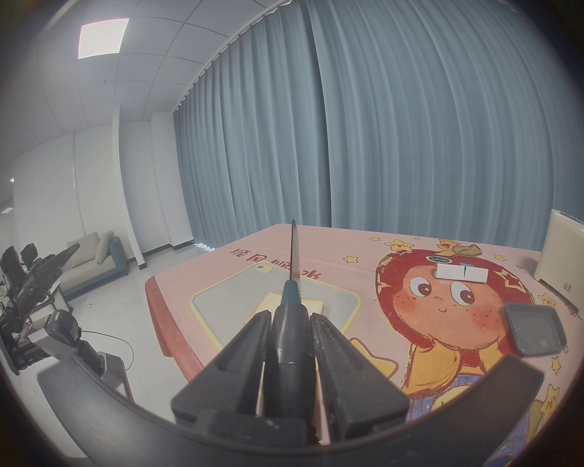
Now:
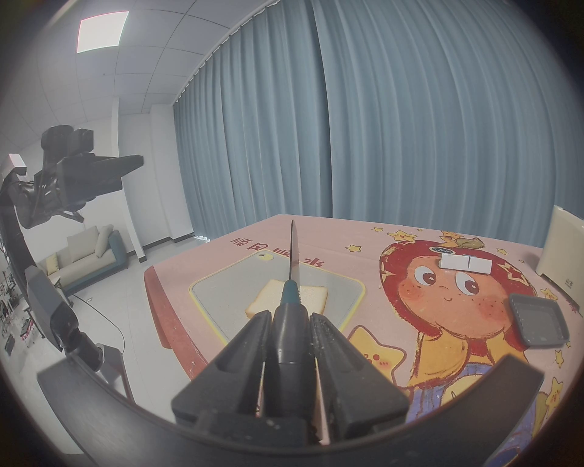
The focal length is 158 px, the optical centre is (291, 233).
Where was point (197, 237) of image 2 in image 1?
[197, 244]
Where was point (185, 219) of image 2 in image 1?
[185, 226]
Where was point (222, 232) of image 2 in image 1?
[222, 240]
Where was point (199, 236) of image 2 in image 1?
[199, 244]
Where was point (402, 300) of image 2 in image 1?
[397, 312]
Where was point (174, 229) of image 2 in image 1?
[174, 236]
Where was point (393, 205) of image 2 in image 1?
[391, 212]
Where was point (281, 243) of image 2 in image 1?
[280, 254]
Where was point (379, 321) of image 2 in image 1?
[373, 333]
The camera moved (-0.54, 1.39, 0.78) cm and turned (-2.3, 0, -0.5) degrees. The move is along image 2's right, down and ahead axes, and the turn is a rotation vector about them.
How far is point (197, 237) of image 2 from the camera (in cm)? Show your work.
Same point in image 1: (197, 244)
Lens distortion: too large to triangulate
Depth by eye ≈ 299.2 cm
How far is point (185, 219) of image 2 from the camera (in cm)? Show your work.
Same point in image 1: (185, 226)
Lens distortion: too large to triangulate
Depth by eye ≈ 291.6 cm
